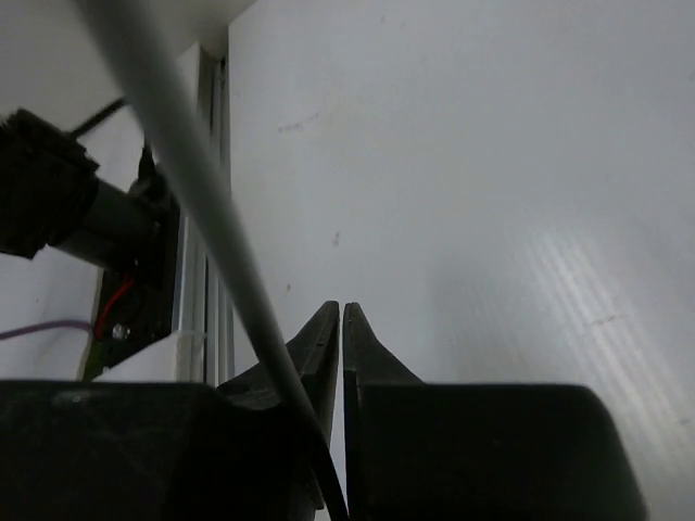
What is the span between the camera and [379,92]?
0.937 feet

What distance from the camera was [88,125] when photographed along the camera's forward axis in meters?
0.572

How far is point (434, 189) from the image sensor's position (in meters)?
0.223

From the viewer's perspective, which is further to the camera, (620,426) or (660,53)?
(660,53)

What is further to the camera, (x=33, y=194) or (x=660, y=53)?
(x=33, y=194)

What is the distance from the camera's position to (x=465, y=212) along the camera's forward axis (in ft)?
0.678

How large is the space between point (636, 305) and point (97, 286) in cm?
41.6

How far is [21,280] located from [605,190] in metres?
0.607

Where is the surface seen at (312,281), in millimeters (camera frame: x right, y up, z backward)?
(-25, -14, -243)

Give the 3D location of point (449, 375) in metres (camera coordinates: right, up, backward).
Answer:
(0.038, -0.049, -0.176)

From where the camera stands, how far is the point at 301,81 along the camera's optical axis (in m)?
0.350

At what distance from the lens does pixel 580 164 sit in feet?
0.604

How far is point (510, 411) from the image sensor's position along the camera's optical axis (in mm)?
32

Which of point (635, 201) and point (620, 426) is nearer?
point (620, 426)

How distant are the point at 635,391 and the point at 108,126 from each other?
0.655m

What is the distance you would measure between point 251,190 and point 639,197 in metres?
0.246

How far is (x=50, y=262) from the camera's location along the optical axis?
0.481m

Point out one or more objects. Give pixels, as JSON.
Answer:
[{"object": "cable", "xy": [196, 195]}]
